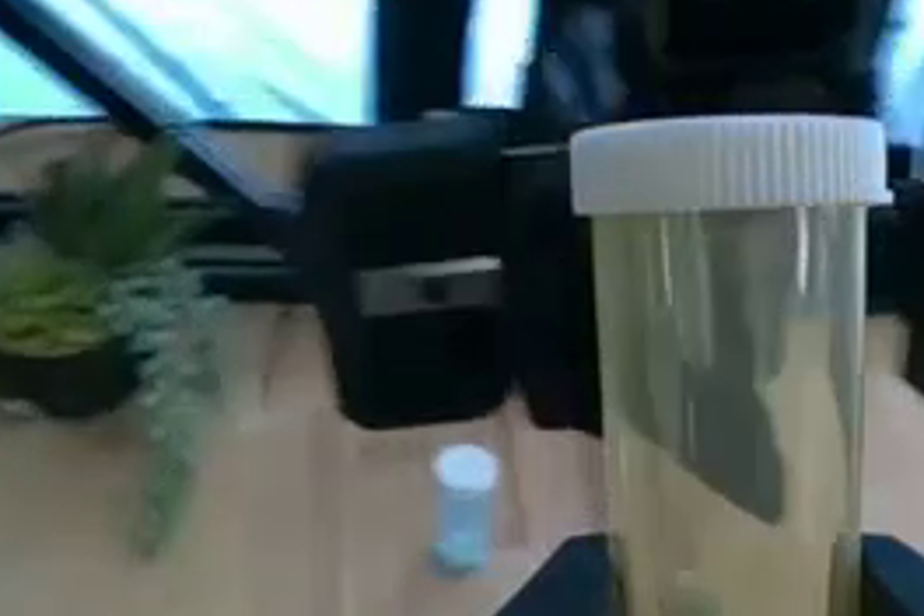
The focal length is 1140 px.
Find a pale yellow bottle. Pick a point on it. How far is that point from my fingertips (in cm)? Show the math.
Where the fingertips would meet: pixel (745, 581), depth ≈ 10.9 cm
Pale yellow bottle: pixel (726, 201), depth ≈ 9.1 cm
Ahead = object depth − fingertip depth = 9.1 − 10.9 = -1.8 cm
Right of the fingertips ≈ -0.3 cm
Down from the fingertips ≈ -3.3 cm
Distance = √(ahead² + right² + down²) = √((-1.8)² + (-0.3)² + (-3.3)²) = 3.8 cm
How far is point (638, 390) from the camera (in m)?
0.10
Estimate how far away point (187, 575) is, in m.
0.50
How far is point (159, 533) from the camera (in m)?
0.51
